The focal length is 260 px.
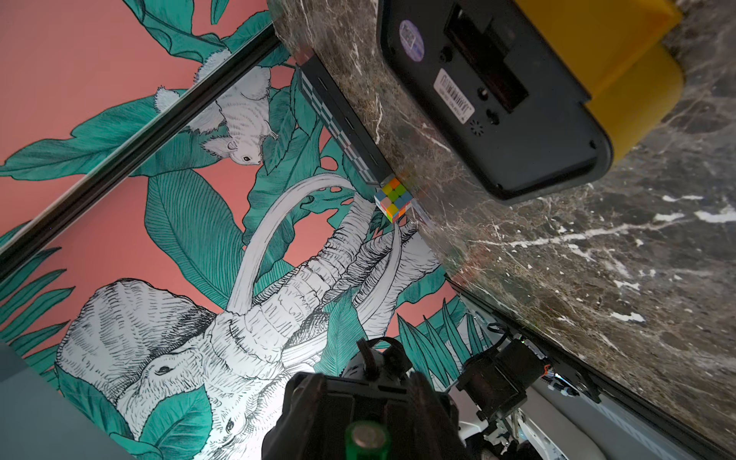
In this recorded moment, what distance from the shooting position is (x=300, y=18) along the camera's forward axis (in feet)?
1.300

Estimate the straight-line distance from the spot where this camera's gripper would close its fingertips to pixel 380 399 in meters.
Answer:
0.048

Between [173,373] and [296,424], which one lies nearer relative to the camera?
[296,424]

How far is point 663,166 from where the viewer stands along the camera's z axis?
12.8cm

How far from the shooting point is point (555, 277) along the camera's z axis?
0.891ft

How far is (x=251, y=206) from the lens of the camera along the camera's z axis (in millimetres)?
657

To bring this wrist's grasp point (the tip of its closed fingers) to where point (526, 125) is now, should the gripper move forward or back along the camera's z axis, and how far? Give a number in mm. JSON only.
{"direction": "forward", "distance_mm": 38}

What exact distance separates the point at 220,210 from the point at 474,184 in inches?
23.77

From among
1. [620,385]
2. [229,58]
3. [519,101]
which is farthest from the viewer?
[229,58]

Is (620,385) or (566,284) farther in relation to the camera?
(620,385)

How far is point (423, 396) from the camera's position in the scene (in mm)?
78

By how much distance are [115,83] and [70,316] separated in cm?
54.4

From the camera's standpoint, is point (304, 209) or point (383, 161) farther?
point (304, 209)

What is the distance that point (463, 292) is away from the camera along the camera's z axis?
2.219 feet

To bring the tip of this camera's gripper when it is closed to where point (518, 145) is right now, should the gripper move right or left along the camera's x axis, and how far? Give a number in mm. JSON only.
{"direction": "right", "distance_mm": 87}

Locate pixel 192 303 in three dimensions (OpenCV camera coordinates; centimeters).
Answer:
(-44.2, 16.0, 66.0)

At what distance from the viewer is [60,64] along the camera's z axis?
1.222ft

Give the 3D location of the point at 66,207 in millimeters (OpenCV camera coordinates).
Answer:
(-681, -63, 586)

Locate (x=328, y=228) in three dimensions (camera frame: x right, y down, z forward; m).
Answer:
(-0.096, -0.020, 0.691)

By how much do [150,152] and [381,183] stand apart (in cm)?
55.4

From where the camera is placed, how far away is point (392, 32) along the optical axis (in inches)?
6.91

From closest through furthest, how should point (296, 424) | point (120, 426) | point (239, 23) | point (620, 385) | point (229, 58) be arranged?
point (296, 424)
point (620, 385)
point (239, 23)
point (229, 58)
point (120, 426)

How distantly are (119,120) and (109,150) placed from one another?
8.8cm

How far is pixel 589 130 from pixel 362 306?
0.671 meters

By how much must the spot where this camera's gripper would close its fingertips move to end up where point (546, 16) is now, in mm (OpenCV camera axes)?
(68, -128, 2)

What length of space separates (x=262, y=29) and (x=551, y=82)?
67.8 centimetres

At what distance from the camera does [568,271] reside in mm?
246
